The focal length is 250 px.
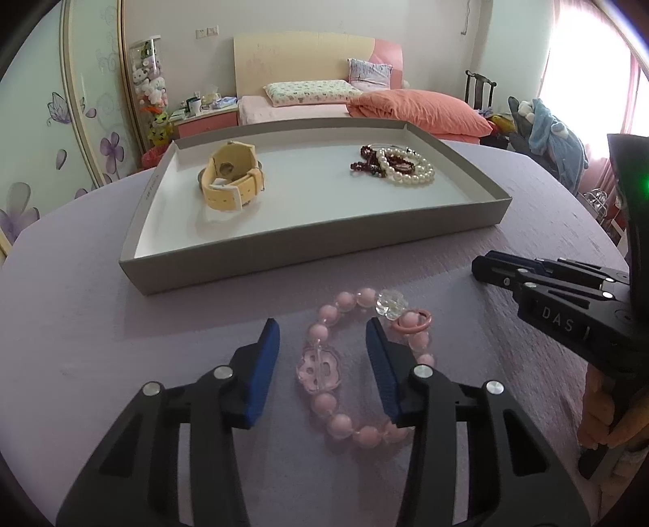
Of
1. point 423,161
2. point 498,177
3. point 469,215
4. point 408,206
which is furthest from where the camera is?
point 498,177

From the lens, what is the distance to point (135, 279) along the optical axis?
12.5 cm

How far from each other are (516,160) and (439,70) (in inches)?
98.22

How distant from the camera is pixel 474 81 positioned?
1637 mm

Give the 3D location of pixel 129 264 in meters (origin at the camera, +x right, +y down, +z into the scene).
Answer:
(-0.115, 0.000, 0.115)

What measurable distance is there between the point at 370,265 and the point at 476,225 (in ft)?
0.379

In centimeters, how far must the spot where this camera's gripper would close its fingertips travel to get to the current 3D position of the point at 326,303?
2.0

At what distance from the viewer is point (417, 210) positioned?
0.155 meters

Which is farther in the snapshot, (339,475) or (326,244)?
(326,244)

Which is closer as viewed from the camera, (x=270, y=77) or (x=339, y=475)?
(x=339, y=475)

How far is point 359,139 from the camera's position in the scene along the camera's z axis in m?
0.302

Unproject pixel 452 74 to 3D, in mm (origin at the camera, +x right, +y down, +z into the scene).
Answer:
(1441, -2133, 1894)

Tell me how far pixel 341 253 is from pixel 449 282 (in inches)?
3.16

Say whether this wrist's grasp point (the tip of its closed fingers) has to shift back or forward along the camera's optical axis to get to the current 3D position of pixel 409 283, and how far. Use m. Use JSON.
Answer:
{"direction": "forward", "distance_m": 0.028}

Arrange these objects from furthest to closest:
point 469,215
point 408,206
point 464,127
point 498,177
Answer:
point 464,127 > point 498,177 > point 408,206 > point 469,215

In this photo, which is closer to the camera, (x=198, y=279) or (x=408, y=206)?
(x=198, y=279)

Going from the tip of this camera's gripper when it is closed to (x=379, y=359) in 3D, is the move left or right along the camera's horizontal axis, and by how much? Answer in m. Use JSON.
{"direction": "right", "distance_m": 0.023}

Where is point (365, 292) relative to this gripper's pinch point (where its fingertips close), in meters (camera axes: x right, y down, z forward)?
(0.024, -0.018, 0.012)

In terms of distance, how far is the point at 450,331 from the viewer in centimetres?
13.6

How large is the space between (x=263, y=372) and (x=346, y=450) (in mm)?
57

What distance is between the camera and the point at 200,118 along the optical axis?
1344 mm

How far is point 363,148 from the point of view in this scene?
277 millimetres

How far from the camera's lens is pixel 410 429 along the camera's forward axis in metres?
0.098

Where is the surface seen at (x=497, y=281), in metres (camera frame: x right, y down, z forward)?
(0.120, 0.012, 0.142)

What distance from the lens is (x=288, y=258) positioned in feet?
0.508

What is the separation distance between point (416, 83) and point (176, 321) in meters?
2.818

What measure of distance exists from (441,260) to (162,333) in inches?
7.80
